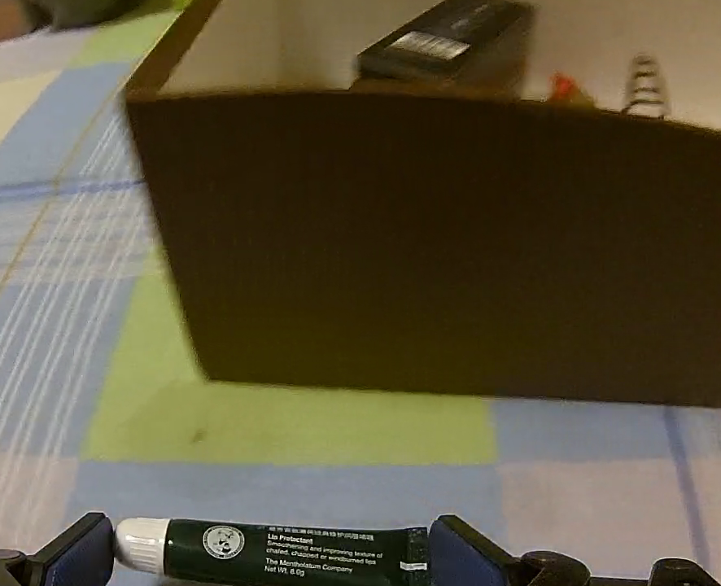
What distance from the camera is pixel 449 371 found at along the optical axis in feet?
0.695

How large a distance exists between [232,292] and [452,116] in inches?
3.51

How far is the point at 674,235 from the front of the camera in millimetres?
162

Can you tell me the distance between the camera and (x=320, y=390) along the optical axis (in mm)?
223

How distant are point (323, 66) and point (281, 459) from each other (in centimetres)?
27.3

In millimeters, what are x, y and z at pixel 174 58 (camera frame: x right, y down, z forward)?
(-55, -74, 174)

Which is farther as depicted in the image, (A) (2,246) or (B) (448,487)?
(A) (2,246)

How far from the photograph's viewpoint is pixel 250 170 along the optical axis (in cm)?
15.7

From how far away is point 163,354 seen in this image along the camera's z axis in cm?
23.5

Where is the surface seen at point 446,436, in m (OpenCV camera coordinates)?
(0.031, 0.050, 0.210)

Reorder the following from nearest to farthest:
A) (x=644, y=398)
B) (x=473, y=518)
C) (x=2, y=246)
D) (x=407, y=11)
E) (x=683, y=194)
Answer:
1. (x=683, y=194)
2. (x=473, y=518)
3. (x=644, y=398)
4. (x=2, y=246)
5. (x=407, y=11)

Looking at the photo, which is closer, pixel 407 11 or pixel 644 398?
pixel 644 398

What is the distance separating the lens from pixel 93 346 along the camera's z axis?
23.8 centimetres

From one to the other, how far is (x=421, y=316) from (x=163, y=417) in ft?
0.333

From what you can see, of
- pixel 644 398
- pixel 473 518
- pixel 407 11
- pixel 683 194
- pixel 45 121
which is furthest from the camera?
pixel 45 121

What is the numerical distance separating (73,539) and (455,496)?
12.7 cm

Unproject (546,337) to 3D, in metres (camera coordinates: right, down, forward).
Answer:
(0.062, 0.013, 0.197)

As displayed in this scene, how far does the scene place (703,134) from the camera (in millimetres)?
138

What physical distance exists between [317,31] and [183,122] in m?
0.251

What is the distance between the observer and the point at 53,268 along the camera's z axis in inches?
10.79

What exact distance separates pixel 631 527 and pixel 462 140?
0.455 feet

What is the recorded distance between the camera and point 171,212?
16.7 cm

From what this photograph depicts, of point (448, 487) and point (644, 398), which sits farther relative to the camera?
point (644, 398)
